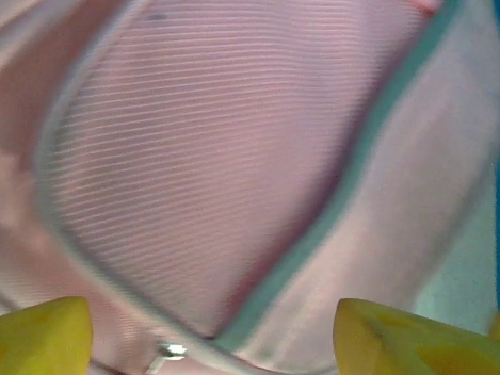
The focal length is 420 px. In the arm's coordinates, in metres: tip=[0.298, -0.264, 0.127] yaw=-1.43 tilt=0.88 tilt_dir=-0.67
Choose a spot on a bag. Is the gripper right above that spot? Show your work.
Bag: pixel (216, 126)
Going straight down, the gripper lands at: (133, 295)
Gap right in the picture ~ 0.024 m
Gap up in the picture ~ 0.051 m
Picture right, in the arm's axes = (cos(yaw), sin(yaw)) = (cos(-1.43), sin(-1.43)) = (0.140, -0.990)
Picture up, in the arm's axes = (-sin(yaw), cos(yaw)) = (0.990, 0.140)
Move = gap right * picture right + gap up * picture up = 0.024 * (0.140, -0.990) + 0.051 * (0.990, 0.140) = (0.054, -0.017) m
Target = tip + move = (0.298, -0.264) + (0.054, -0.017) = (0.352, -0.281) m
Length of the move = sqrt(0.054**2 + (-0.017)**2) = 0.057 m
Lined up (within 0.02 m)? 0.057 >= 0.02, so no
